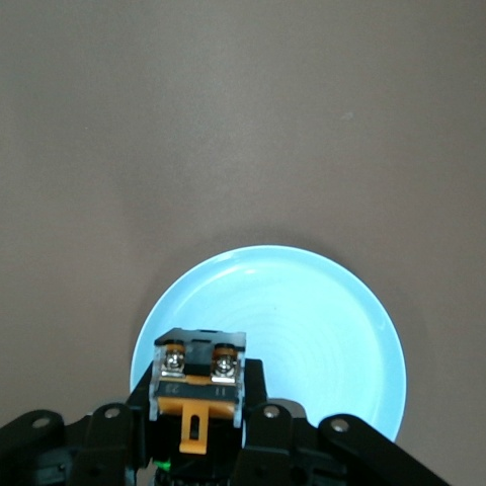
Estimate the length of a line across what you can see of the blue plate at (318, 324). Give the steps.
Actual size ~ 17.5 cm
Edge pixels: (152, 307), (403, 355)
Apparent size = sqrt((403 - 152)**2 + (355 - 307)**2) = 256 px
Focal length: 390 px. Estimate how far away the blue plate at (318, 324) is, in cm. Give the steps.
Distance from the camera = focal length * actual size / apparent size = 390 * 17.5 / 256 = 26.7 cm
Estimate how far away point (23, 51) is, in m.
0.285
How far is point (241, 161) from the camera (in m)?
0.287
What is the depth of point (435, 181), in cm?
29.1
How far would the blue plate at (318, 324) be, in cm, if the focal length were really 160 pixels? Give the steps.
Distance from the camera = focal length * actual size / apparent size = 160 * 17.5 / 256 = 10.9 cm
